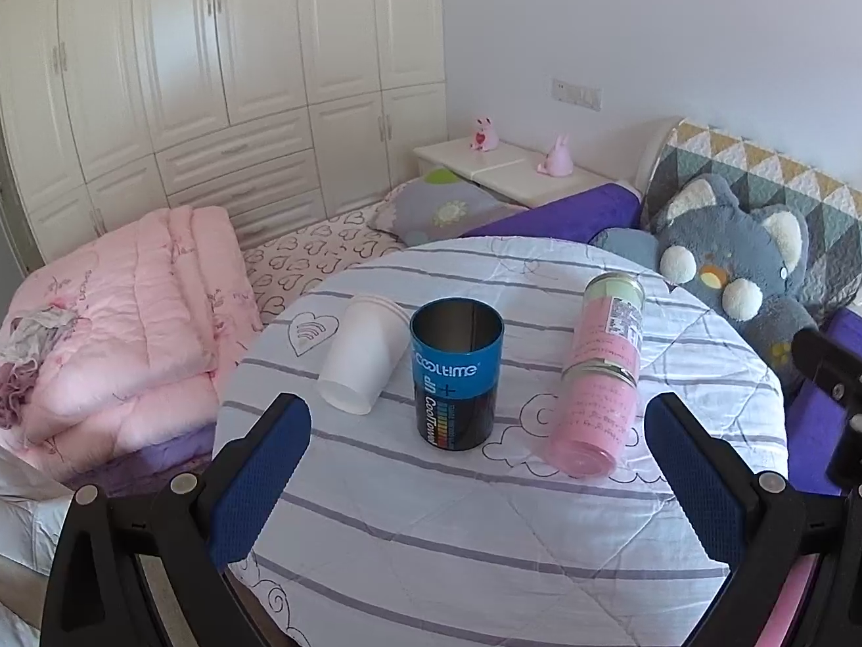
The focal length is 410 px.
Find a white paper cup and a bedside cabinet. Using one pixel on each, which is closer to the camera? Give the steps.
White paper cup: at (361, 352), depth: about 32.6 cm
Bedside cabinet: at (504, 165), depth: about 158.1 cm
Comparison: 32.6 < 158.1
Closer to the camera: white paper cup
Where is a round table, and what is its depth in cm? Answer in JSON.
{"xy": [484, 557], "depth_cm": 22.6}
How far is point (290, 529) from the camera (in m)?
0.234
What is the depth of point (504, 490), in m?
0.272
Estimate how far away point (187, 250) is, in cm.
99.6
